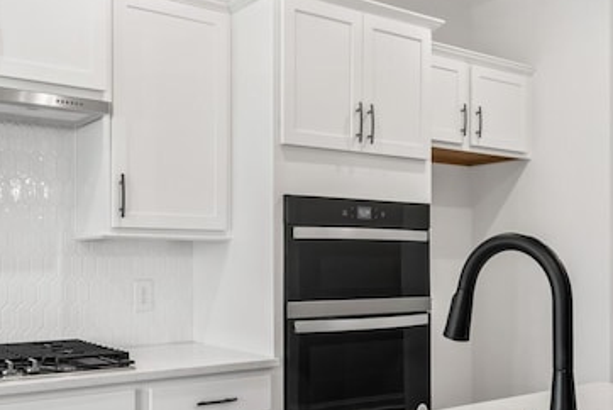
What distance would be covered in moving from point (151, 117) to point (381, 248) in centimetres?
107

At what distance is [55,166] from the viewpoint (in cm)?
294

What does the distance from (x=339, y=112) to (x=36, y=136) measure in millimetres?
1218

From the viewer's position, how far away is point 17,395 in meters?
2.14

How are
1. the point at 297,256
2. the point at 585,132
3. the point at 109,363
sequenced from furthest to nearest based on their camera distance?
the point at 585,132, the point at 297,256, the point at 109,363

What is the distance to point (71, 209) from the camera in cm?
296

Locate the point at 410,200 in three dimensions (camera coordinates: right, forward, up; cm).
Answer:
(45, 326, 2)

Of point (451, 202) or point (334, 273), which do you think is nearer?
point (334, 273)

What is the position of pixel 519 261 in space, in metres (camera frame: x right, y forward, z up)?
(1.19, 4.20, -0.32)

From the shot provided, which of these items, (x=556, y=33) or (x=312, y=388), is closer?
(x=312, y=388)

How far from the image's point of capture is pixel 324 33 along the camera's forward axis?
9.81 feet

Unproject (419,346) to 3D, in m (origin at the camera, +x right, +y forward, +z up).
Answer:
(0.48, 3.15, -0.61)

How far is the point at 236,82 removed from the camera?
10.0 ft

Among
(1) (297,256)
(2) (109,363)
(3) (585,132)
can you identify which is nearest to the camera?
(2) (109,363)

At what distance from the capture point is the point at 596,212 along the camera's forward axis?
12.6 ft

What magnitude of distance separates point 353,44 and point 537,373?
6.95ft

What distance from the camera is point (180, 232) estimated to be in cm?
288

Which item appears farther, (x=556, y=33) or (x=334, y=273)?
(x=556, y=33)

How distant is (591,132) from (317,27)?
1.72 metres

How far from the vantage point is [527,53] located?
4245mm

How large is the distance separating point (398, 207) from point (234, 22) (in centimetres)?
103

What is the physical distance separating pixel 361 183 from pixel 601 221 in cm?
146

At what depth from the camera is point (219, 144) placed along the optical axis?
3.01m
